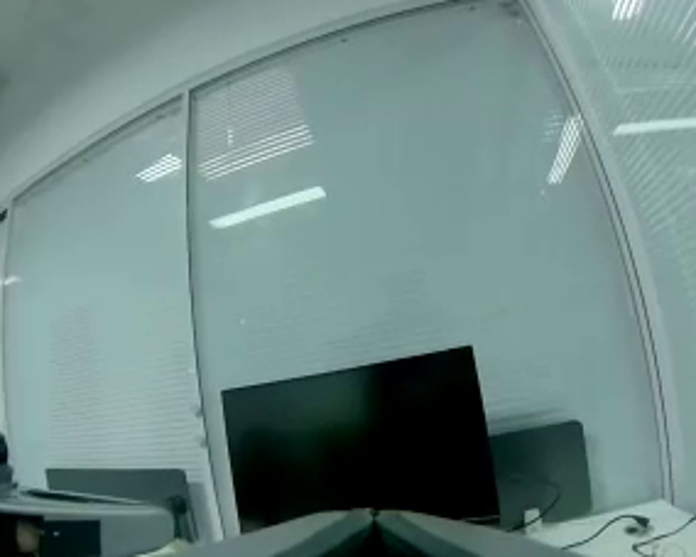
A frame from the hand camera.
Prompt: Let me know the depth of the spot at pixel (466, 239). In cm, please. Format: JSON
Response: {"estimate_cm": 94.4}

Prompt: What's the straight distance from the spot at pixel (582, 344) over to the spot at pixel (584, 352)? In cm, please. Format: JSON
Response: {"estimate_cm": 1.9}

Prompt: Depth reading at the spot at pixel (584, 352)? In cm, please. Format: JSON
Response: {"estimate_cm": 79.4}

Prompt: Estimate depth: the spot at pixel (582, 344). In cm, please. Format: JSON
Response: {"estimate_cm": 80.0}

Prompt: Which sits closer to the camera, the spot at pixel (287, 123) or the spot at pixel (528, 506), in this frame? Format: JSON
Response: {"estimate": "spot at pixel (528, 506)"}

Prompt: Roughly how far is the spot at pixel (287, 123) from the spot at pixel (591, 38) in the actual scene? In cm, please. Format: JSON
Response: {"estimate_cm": 91.0}

Prompt: The spot at pixel (506, 462): more than 200 cm from the lens or not? Format: JSON
Response: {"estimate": false}

Prompt: Give me the range from the camera to the spot at pixel (591, 38). In cm, please. Format: JSON
Response: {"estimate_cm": 74.6}

